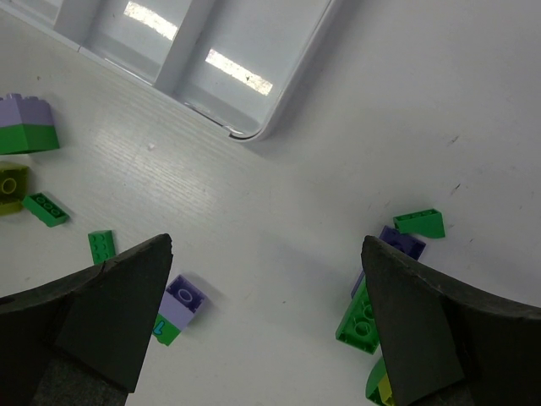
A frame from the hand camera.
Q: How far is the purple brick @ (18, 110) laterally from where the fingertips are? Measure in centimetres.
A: 18.8 to the left
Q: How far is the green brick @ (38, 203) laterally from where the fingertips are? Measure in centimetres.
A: 19.6 to the left
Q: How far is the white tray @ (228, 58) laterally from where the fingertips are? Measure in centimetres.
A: 3.2 to the left
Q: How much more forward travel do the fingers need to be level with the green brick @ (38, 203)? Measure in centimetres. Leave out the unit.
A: 9.3
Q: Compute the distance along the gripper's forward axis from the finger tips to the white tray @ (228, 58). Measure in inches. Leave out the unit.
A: 6.2
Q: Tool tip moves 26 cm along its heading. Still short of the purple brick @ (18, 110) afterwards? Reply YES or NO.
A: NO
